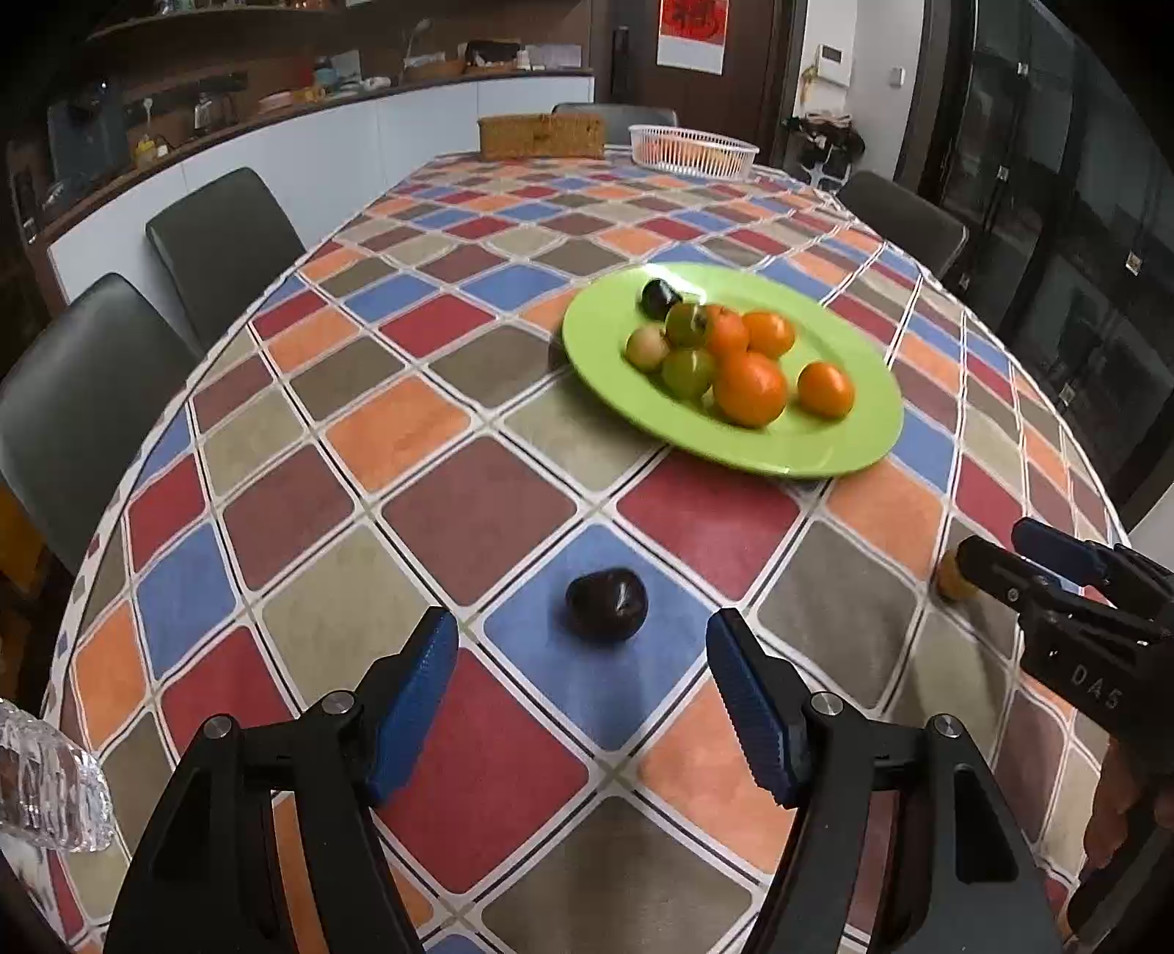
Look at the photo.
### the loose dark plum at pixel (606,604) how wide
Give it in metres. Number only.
0.030

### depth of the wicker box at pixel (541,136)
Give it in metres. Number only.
0.674

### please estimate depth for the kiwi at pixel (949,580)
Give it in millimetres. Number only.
160

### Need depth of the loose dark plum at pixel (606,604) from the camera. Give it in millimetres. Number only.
148

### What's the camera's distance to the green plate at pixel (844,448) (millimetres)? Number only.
200

